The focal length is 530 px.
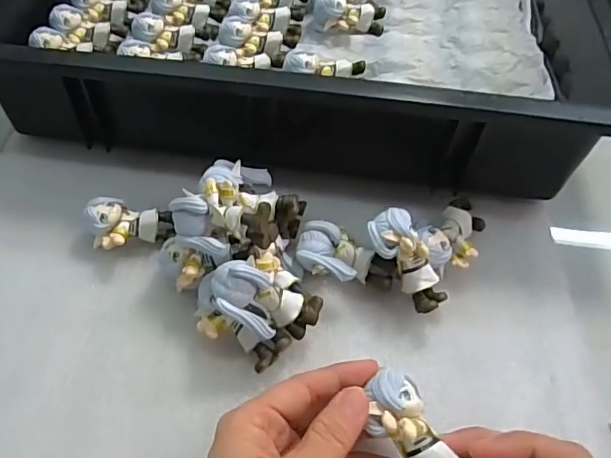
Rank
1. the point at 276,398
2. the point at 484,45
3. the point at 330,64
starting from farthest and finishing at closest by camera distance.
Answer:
the point at 484,45, the point at 330,64, the point at 276,398

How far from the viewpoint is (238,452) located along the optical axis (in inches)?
9.13

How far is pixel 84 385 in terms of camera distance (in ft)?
0.971

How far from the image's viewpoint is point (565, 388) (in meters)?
0.318

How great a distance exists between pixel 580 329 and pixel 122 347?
0.905 feet

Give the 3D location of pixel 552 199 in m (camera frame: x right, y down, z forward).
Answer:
(0.177, -0.022, 0.402)

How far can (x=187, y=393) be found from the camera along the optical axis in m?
0.298

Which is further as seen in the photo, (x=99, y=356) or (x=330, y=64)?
(x=330, y=64)

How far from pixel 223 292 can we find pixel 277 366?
61 mm

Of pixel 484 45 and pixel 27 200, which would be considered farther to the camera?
pixel 484 45

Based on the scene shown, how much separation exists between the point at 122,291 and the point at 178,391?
3.01 inches

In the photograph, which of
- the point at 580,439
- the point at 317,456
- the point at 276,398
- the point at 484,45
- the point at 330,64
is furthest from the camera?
the point at 484,45

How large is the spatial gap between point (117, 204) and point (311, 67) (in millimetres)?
171

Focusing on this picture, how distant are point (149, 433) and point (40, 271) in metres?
0.133

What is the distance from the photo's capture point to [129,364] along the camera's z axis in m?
0.304

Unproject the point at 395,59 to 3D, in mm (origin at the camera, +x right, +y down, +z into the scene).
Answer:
(70, -136, 422)

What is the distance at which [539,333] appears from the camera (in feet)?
1.098

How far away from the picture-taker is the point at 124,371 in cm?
30.1

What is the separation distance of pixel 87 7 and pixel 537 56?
36.5 centimetres

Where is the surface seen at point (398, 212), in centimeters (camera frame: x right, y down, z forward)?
(5.4, -1.1, 32.1)

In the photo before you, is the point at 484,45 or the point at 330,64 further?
the point at 484,45

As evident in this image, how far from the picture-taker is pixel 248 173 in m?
0.335

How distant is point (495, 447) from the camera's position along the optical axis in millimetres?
238
